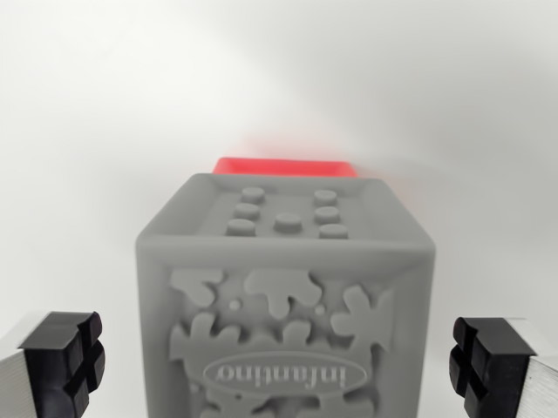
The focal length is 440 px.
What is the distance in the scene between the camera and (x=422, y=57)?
0.17m

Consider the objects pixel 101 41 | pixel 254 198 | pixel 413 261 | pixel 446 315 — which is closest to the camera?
pixel 413 261

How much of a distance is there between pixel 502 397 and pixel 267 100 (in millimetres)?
129

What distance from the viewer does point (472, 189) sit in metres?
0.18

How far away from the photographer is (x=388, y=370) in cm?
8.9

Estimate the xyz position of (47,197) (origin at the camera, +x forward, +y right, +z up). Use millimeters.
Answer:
(188, -101, 6)

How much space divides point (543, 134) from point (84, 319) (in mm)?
176

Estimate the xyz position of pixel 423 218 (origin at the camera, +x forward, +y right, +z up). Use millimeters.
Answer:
(188, 58, -3)

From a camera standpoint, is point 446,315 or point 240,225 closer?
point 240,225

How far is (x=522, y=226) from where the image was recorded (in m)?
0.19

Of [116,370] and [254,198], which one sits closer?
[254,198]

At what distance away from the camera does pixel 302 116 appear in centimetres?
17.7

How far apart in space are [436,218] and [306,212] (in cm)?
9.9

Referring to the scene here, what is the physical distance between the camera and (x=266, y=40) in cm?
17.0

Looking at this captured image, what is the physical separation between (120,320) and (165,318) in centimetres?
13.1

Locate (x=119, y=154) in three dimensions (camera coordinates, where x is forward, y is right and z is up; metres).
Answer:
(0.182, -0.068, 0.023)

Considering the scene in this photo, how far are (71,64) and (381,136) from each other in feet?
0.41

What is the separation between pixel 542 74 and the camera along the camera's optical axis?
0.17m

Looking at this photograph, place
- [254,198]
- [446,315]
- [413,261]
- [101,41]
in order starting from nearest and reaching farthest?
[413,261] → [254,198] → [101,41] → [446,315]

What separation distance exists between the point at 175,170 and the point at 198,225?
97mm

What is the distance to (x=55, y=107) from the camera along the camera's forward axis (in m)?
0.18

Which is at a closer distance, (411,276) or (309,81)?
(411,276)

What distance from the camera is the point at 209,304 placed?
85mm
